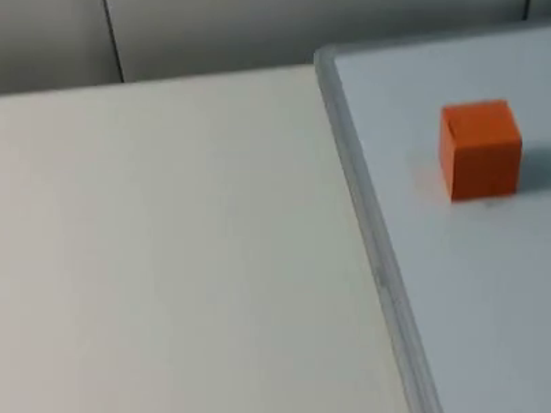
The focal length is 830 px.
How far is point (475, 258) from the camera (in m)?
0.59
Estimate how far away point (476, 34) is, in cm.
80.3
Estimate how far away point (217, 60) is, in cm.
83.2
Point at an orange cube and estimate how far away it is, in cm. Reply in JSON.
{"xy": [480, 136], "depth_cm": 59.7}
